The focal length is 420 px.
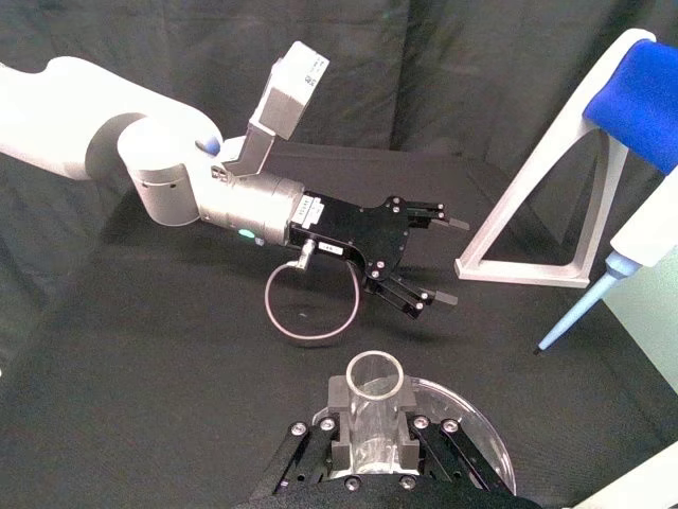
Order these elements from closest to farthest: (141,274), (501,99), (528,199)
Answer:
(141,274)
(501,99)
(528,199)

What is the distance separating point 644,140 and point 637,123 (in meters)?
0.02

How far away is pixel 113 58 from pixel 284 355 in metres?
0.61

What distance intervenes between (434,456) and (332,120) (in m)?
0.69

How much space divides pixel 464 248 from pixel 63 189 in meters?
0.78

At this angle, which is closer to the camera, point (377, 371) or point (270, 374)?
point (377, 371)

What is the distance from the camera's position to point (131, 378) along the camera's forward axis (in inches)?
13.65

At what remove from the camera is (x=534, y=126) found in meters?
0.74

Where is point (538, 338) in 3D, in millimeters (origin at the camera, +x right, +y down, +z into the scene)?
(211, 88, 438)

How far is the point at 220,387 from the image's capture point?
0.35 meters

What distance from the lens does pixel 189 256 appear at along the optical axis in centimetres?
47.7

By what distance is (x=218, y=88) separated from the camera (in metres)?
0.71

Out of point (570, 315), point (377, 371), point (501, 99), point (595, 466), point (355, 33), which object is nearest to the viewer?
point (377, 371)

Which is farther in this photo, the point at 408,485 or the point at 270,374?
the point at 270,374

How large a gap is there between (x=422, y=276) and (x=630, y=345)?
0.759 ft

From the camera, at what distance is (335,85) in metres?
0.70

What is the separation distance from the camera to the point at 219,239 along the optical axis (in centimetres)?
50.9

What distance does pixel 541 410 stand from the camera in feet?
1.22

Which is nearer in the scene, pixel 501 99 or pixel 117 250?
pixel 117 250

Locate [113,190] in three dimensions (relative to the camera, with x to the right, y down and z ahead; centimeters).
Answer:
(-45.7, -13.2, 84.5)

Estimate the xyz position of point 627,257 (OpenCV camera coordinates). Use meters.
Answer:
(0.187, 0.001, 0.268)

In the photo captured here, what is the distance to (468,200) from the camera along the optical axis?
2.149 ft

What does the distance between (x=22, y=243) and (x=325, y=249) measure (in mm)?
852
